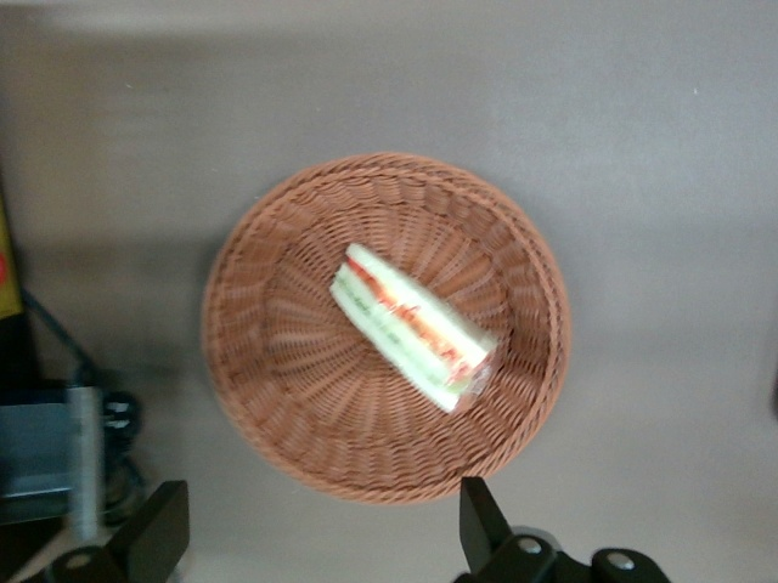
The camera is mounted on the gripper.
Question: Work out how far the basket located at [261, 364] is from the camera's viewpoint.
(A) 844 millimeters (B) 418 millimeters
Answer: (B) 418 millimeters

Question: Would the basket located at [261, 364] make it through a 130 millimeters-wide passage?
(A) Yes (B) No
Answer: (B) No

